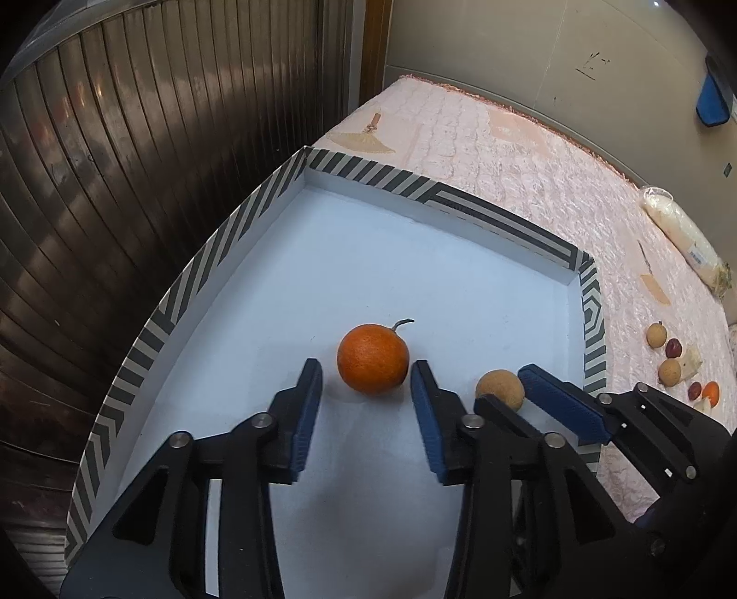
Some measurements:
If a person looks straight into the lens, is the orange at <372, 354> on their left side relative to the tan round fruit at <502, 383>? no
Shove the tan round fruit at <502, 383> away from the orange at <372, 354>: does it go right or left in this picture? right
